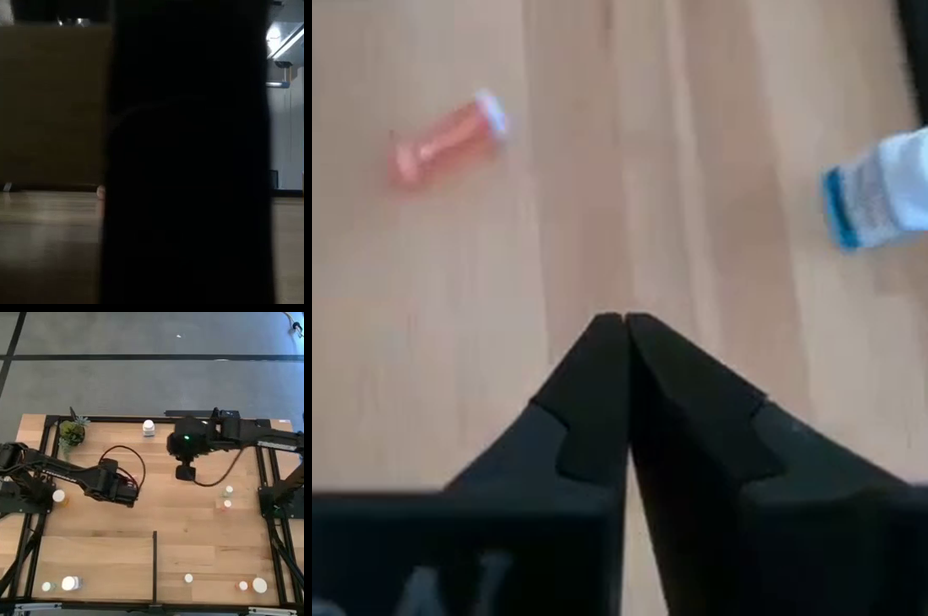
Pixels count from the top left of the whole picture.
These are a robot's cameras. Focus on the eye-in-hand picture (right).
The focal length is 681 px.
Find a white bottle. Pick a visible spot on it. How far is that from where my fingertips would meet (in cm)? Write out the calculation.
Where the fingertips would meet: pixel (620, 350), depth ≈ 10.9 cm
White bottle: pixel (907, 187), depth ≈ 32.6 cm
Ahead = object depth - fingertip depth = 32.6 - 10.9 = 21.7 cm
Right of the fingertips ≈ 16.0 cm
Down from the fingertips ≈ -4.1 cm
Distance = √(ahead² + right² + down²) = √(21.7² + 16.0² + (-4.1)²) = 27.3 cm
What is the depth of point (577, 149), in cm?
37.4
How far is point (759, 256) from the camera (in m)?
0.38
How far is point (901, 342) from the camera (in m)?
0.38
